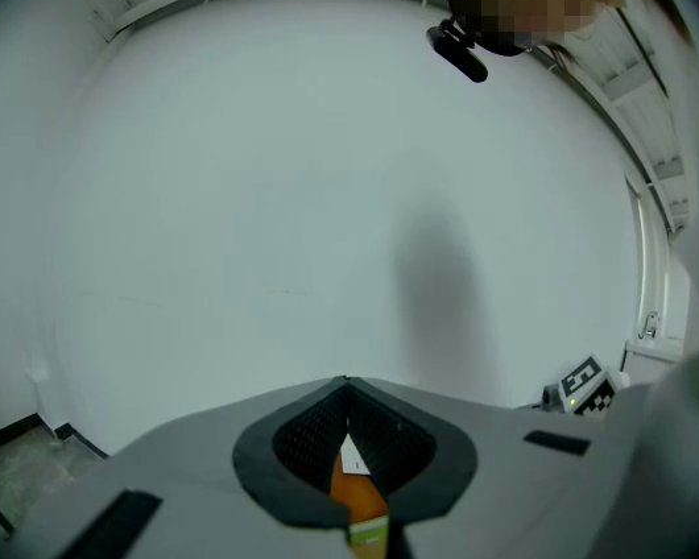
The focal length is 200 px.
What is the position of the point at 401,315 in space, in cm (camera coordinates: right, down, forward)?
(12.7, 8.9, 47.6)

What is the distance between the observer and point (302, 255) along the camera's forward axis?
45.8cm

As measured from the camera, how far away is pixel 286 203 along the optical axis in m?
0.455

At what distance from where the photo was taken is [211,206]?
0.438 m

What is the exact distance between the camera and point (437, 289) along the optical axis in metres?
0.484

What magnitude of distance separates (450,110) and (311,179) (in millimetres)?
533

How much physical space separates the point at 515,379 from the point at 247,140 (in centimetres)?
108.9

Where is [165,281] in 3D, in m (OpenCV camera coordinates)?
(-0.497, 0.007, 0.424)

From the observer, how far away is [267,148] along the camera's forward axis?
1.478 feet

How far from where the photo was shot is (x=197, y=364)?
1.416ft

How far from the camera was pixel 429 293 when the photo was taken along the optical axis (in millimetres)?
482

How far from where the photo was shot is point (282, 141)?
1.490 feet

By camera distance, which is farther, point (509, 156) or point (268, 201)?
point (509, 156)

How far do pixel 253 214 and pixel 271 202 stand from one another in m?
0.052

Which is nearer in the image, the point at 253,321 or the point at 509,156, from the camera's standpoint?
the point at 253,321

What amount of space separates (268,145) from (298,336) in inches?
19.88

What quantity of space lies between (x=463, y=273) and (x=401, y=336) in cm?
23.6

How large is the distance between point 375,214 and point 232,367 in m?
0.528

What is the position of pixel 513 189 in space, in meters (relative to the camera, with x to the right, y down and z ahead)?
(0.538, -0.294, 0.511)

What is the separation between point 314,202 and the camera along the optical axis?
461mm

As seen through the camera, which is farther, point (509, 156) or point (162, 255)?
point (509, 156)
